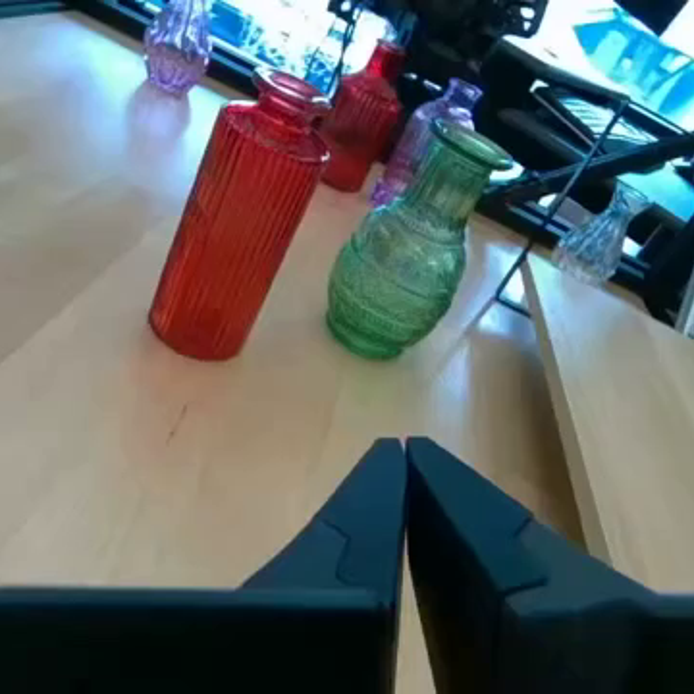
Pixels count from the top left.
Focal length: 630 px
Lateral shift needed to align the end effector with the red vase at pixel (265, 160)? Give it in cm. -> 4.2 to the left
Work out how far the green vase at pixel (398, 270) is from the camera's viewpoint. Give it in cm. Leave out the unit. -> 34.5
Along the gripper's pointing direction, would the red vase at pixel (265, 160) lie beyond a 7 centimetres advance? -> yes
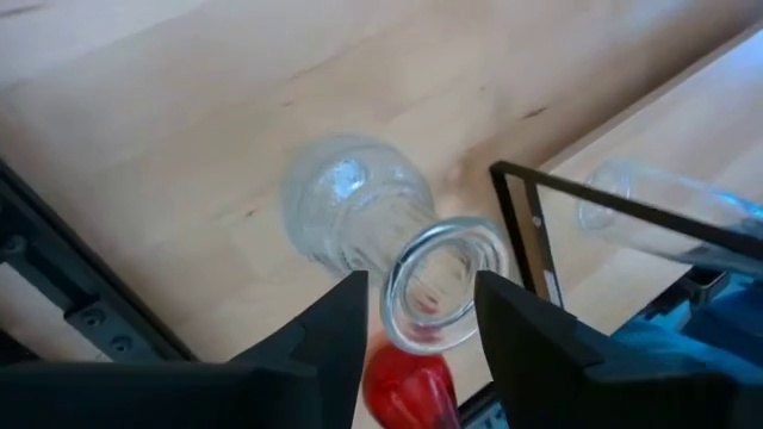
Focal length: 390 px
Work out how far the red vase at pixel (409, 392) is from the camera's viewpoint. Give it in cm. Leave out the unit. -> 27.3
